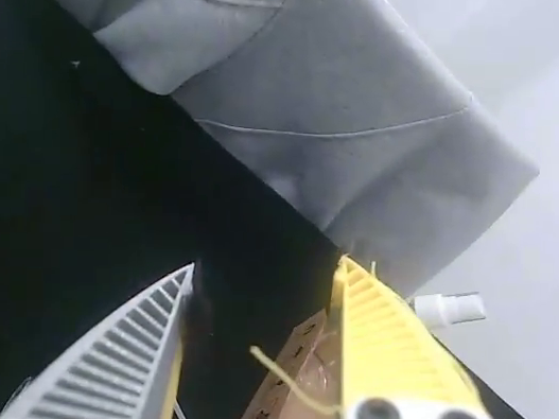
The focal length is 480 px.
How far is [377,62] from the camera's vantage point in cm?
37.2

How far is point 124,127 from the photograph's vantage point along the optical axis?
392 mm

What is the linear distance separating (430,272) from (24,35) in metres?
0.486

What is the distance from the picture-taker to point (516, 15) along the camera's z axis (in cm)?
109.3

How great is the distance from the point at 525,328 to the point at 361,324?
85.6cm

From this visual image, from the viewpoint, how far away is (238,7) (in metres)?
0.348

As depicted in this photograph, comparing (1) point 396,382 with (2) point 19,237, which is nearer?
(1) point 396,382

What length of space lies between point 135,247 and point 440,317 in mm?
206

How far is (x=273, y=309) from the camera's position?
1.300ft

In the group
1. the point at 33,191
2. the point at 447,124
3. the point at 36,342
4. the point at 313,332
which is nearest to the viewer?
the point at 36,342

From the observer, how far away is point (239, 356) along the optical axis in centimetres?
34.0

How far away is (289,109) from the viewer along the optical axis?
429 millimetres

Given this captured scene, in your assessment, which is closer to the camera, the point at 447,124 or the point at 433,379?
the point at 433,379

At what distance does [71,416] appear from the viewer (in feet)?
0.257

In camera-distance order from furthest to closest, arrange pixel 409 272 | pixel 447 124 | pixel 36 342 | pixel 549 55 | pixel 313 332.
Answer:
pixel 549 55
pixel 409 272
pixel 447 124
pixel 313 332
pixel 36 342

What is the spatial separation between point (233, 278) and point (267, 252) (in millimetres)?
61

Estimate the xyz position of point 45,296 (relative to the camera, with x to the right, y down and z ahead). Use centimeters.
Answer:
(-12.9, 4.8, 26.2)

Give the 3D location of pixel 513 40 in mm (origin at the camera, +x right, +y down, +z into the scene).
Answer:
(516, -372, 1084)

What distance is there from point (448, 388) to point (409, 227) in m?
0.457

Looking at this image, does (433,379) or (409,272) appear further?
(409,272)

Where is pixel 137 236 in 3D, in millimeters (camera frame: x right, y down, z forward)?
(-100, 19, 335)

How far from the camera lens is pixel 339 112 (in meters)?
0.420

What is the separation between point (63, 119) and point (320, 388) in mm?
275
